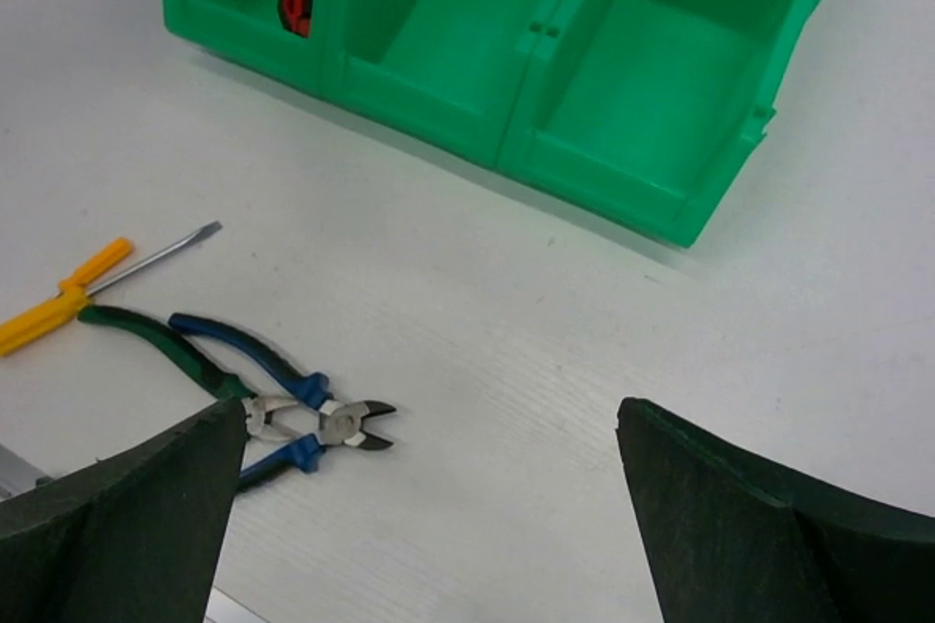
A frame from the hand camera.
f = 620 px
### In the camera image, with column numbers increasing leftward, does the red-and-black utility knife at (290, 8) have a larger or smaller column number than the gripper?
larger

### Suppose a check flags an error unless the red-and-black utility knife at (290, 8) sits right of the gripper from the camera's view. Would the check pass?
no

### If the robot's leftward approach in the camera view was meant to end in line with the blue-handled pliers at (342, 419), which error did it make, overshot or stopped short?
stopped short

